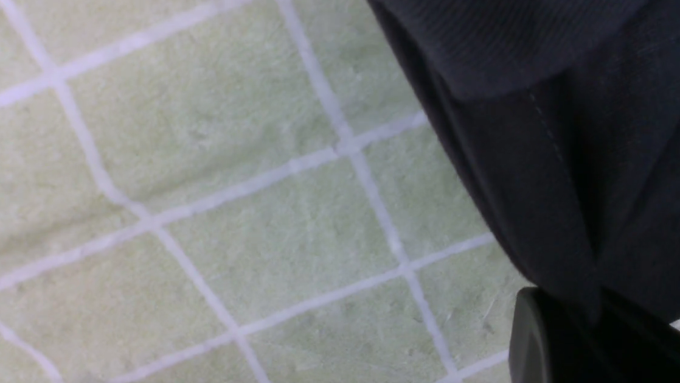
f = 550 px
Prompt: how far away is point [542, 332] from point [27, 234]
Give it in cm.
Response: Roughly 11.1 cm.

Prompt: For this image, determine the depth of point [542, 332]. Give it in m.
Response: About 0.095 m.

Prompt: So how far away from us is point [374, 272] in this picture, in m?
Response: Point [374, 272] sits about 0.140 m away.

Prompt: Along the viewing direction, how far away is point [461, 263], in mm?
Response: 142 mm, roughly.

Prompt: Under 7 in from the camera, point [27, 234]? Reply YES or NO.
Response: YES

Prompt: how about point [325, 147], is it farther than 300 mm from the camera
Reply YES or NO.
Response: NO

